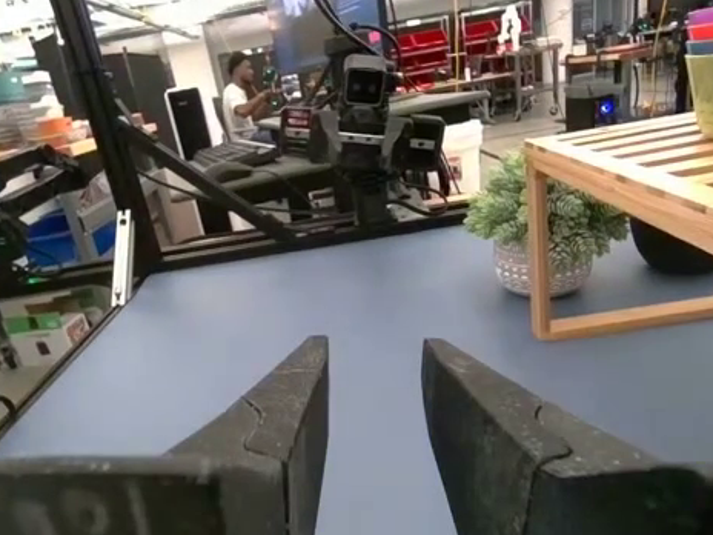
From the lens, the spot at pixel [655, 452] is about 305 mm away.
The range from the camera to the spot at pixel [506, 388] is 81 mm.
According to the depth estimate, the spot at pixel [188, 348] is 528 mm from the camera.
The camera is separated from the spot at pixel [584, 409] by 351 mm.
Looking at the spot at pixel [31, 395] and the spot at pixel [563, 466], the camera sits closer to the spot at pixel [563, 466].
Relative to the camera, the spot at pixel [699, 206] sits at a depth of 204 mm.
